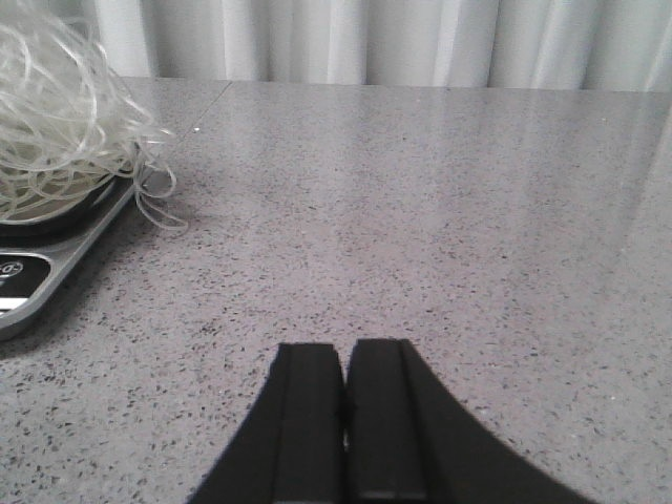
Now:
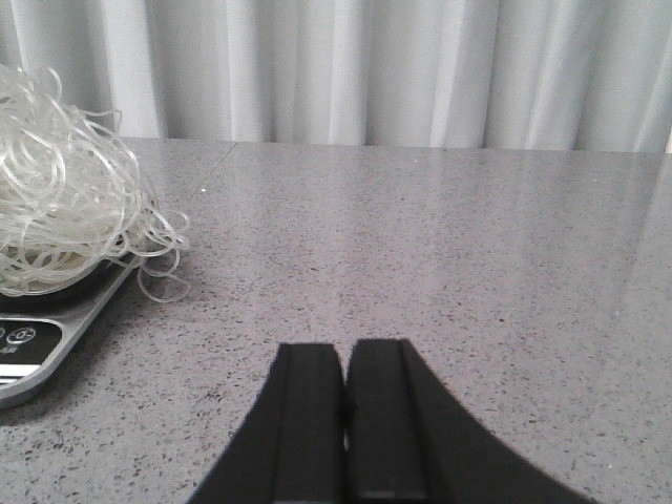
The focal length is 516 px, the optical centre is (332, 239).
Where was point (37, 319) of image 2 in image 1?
[24, 253]
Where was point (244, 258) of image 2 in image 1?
[239, 197]
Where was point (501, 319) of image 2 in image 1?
[504, 256]
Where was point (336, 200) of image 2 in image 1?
[335, 139]
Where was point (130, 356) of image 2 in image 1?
[123, 292]
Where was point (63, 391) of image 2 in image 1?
[54, 325]
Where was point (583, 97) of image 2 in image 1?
[594, 32]
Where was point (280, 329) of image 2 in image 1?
[277, 266]
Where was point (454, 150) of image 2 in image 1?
[458, 89]
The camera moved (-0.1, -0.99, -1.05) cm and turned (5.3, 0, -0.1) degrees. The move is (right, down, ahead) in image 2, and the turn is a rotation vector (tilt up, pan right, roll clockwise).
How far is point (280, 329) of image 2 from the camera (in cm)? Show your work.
In image 1: (277, 266)
Lens distortion: small
With the camera's turn undone = (277, 266) rotated by (-5.3, 0, 0.1) degrees = (276, 314)
Disparity in y = 314 - 329 = -15 px
Pixels from centre = 314 - 239 = 75 px
Depth = (focal length * move down - pixels from centre * move ahead) / disparity = (516 * (-0.99) - 75 * (-1.05)) / (-15) = (-510.84 - (-78.75)) / (-15) = -432.09 / (-15) = 28.8 cm
